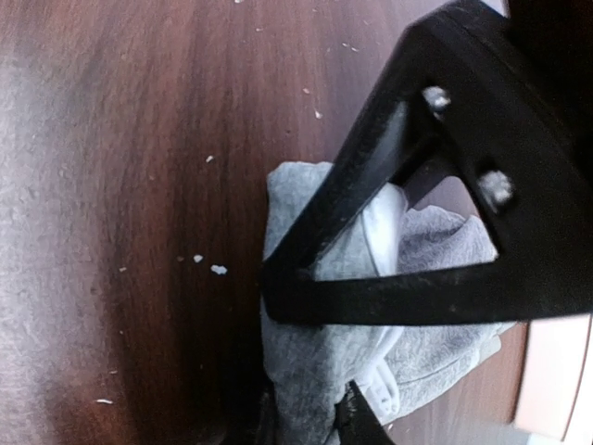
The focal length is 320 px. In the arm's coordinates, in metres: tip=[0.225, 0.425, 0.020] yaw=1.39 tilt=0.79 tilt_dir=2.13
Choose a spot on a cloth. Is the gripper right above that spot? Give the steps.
Cloth: at (309, 362)
Where the gripper would land: (289, 379)
Error right in the picture ≈ -0.011 m (as if seen from straight overhead; perspective puts the point's pixel right of the landing spot)
Error up in the picture ≈ 0.017 m
Picture right, in the arm's axes = (cos(yaw), sin(yaw)) = (cos(1.39), sin(1.39)) = (0.180, 0.984)
Picture up, in the arm's axes = (-sin(yaw), cos(yaw)) = (-0.984, 0.180)
Move = error right × picture right + error up × picture up = -0.011 × (0.180, 0.984) + 0.017 × (-0.984, 0.180) = (-0.019, -0.008) m
Target = tip + move = (0.225, 0.425) + (-0.019, -0.008) = (0.206, 0.417) m
Length of the move = √((-0.019)² + (-0.008)²) = 0.021 m
Lined up (within 0.02 m)? 0.021 ≥ 0.02, so no
